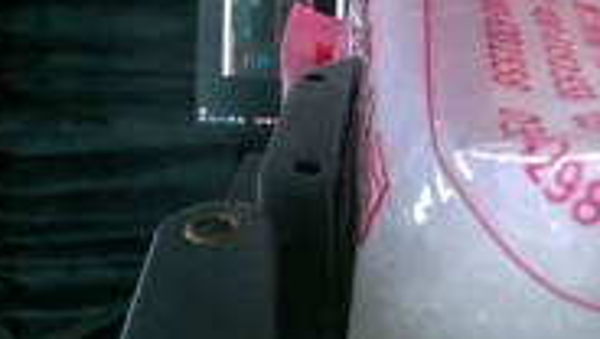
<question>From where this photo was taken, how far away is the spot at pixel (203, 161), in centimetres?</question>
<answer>225.2 centimetres</answer>
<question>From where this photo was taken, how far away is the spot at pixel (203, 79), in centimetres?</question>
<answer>200.4 centimetres</answer>
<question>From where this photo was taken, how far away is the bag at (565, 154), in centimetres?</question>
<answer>6.2 centimetres</answer>
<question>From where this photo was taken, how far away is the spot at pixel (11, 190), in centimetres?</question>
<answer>237.8 centimetres</answer>
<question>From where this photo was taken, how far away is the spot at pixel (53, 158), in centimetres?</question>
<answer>233.1 centimetres</answer>
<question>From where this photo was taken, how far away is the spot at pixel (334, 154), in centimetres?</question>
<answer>8.9 centimetres</answer>
